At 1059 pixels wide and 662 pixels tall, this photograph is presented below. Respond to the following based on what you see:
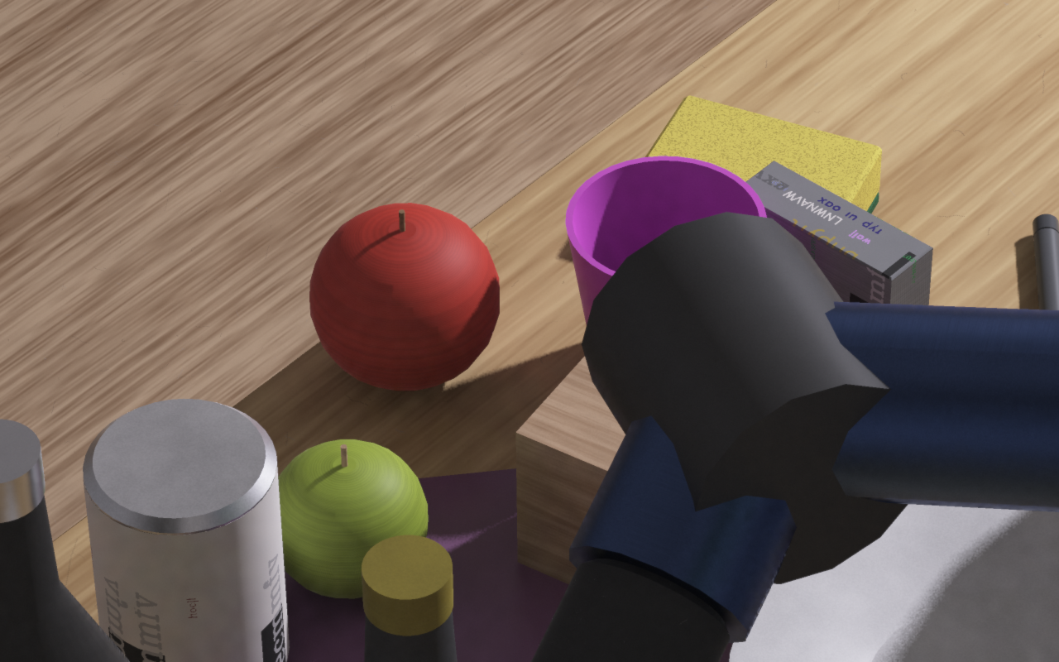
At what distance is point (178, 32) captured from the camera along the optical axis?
315.9 cm

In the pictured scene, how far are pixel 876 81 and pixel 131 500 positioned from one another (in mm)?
512

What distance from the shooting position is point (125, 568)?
157.7 cm

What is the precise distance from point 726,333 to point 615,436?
0.40 metres

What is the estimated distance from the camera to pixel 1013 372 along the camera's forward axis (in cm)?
123.2

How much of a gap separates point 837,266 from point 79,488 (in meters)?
1.15

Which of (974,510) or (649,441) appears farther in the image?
(974,510)

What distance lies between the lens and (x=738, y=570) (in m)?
1.24

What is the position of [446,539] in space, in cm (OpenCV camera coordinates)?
(-3.4, 8.6, 170.3)

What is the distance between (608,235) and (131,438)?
0.886ft

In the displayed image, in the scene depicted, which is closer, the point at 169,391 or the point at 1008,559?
the point at 1008,559

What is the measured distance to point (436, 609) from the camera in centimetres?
136.3

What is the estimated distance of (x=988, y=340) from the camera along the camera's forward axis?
1.24m

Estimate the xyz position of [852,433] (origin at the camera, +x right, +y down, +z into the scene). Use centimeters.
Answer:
(9.7, 3.1, 124.4)

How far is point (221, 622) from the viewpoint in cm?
159.3

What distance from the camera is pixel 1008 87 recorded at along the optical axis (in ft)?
6.32

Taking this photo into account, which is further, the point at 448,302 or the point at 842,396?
the point at 448,302
